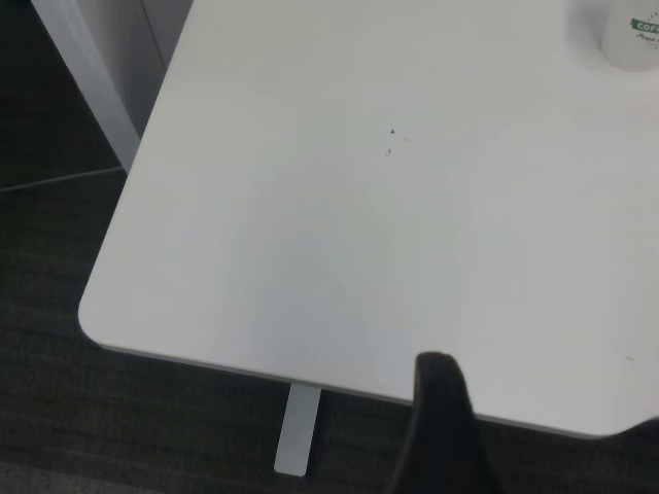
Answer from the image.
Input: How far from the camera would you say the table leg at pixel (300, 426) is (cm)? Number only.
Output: 138.7
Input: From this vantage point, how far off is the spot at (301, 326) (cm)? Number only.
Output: 49.2
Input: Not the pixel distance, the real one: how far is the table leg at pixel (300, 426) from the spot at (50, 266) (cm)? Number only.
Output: 73.9
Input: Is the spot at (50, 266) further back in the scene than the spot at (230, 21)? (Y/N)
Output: Y.
